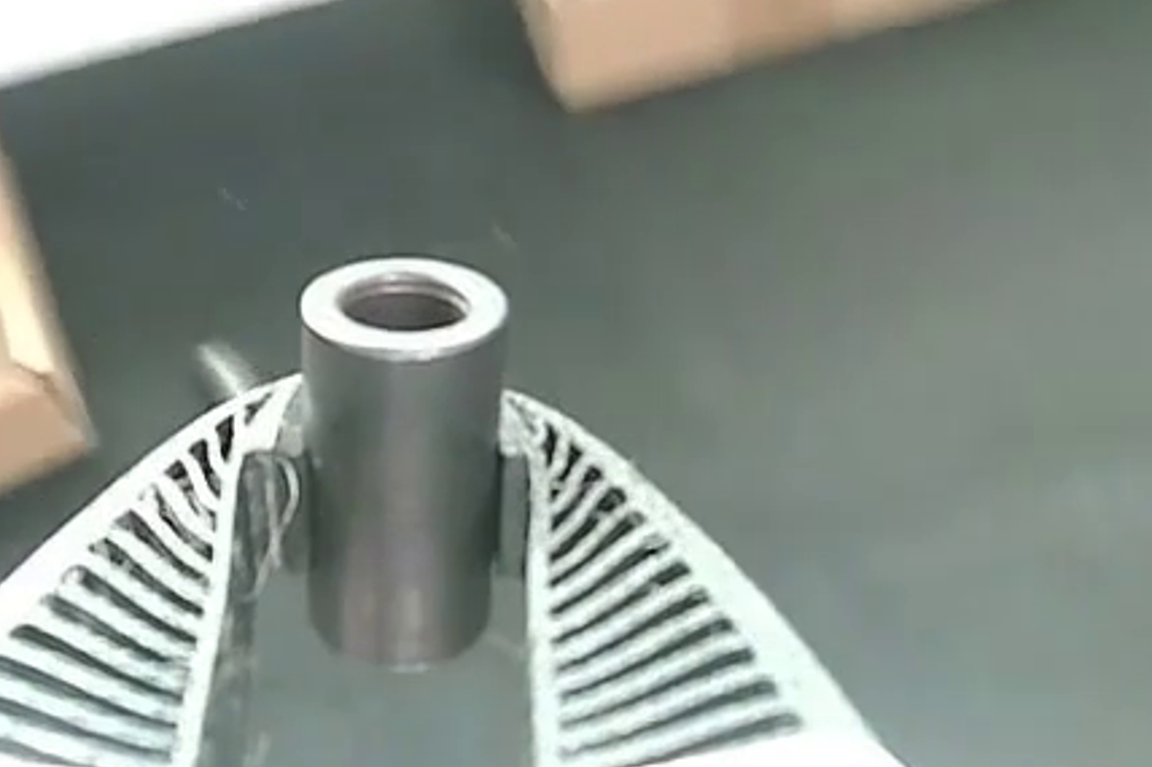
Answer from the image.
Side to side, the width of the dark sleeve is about 0.8 in.
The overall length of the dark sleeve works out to 1.6 in.
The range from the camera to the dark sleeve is 4.6 in.
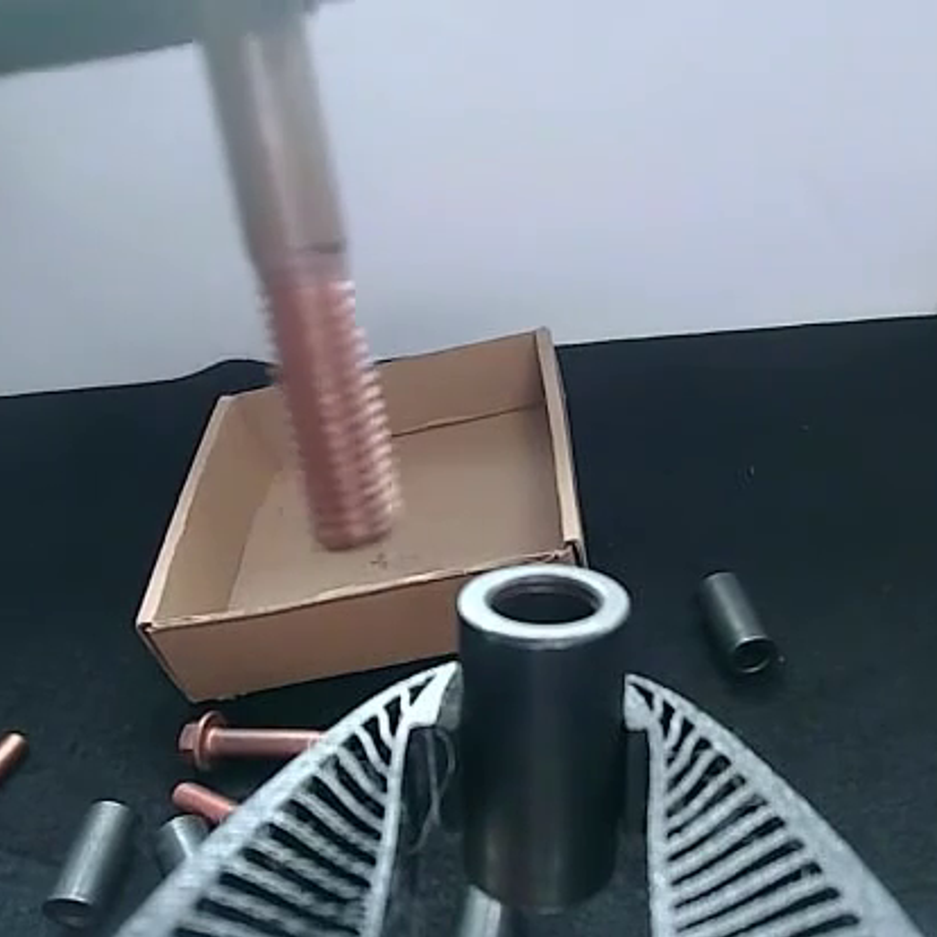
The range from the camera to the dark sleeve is 4.6 in.
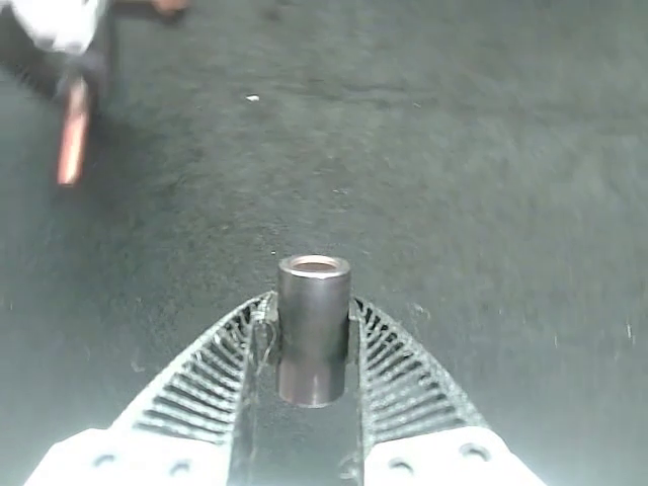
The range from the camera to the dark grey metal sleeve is 4.5 in.
